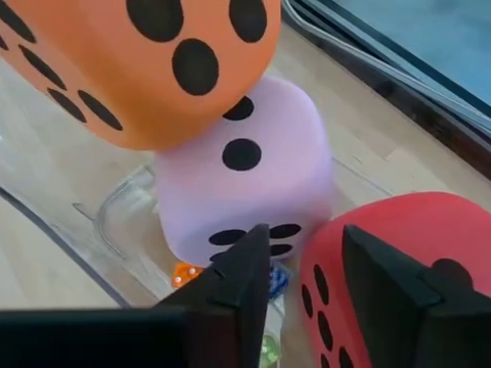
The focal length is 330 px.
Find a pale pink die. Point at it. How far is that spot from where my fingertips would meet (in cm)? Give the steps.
Where the fingertips would meet: pixel (310, 239), depth ≈ 10.9 cm
Pale pink die: pixel (244, 163), depth ≈ 14.1 cm
Forward = object depth - fingertip depth = 14.1 - 10.9 = 3.2 cm
Right of the fingertips ≈ -2.5 cm
Down from the fingertips ≈ -2.7 cm
Distance = √(forward² + right² + down²) = √(3.2² + (-2.5)² + (-2.7)²) = 4.9 cm
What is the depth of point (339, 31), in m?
0.302
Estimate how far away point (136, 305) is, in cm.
18.3
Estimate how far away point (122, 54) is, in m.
0.088
